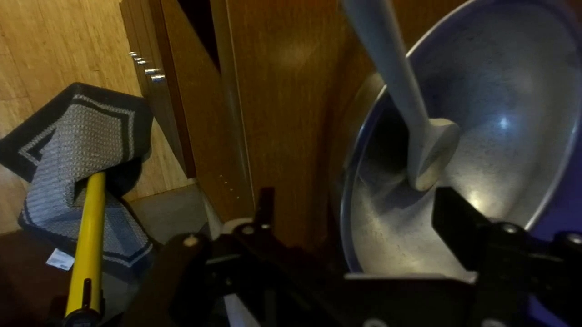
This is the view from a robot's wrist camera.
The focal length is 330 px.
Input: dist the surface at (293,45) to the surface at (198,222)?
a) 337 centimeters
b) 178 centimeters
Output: b) 178 centimeters
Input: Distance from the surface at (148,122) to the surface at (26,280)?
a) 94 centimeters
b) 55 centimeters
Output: a) 94 centimeters
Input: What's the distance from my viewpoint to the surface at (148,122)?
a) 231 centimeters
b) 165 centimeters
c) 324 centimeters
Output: b) 165 centimeters
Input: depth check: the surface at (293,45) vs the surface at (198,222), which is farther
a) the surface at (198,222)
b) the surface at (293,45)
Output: a) the surface at (198,222)
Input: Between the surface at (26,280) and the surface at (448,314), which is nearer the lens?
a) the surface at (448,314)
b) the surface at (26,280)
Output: a) the surface at (448,314)
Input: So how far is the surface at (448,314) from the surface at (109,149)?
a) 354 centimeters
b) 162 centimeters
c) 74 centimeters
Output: b) 162 centimeters
